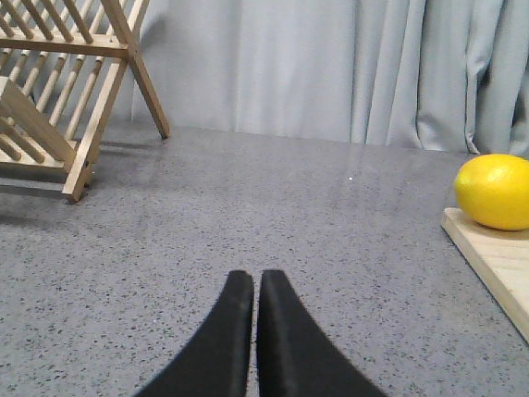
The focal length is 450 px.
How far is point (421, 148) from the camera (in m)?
0.757
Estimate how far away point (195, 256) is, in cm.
35.5
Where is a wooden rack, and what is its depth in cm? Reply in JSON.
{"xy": [50, 34], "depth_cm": 50.2}
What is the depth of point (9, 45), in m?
0.520
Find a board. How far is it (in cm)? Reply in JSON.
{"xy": [512, 261], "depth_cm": 34.6}
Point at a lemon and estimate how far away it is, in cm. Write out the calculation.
Location: (502, 191)
Endpoints: (503, 155), (503, 229)
Apparent span = 229 - 155 = 74 px
Physical span ≈ 6.2 cm
Distance = focal length · physical span / apparent span = 450 · 6.2 / 74 = 37.7 cm
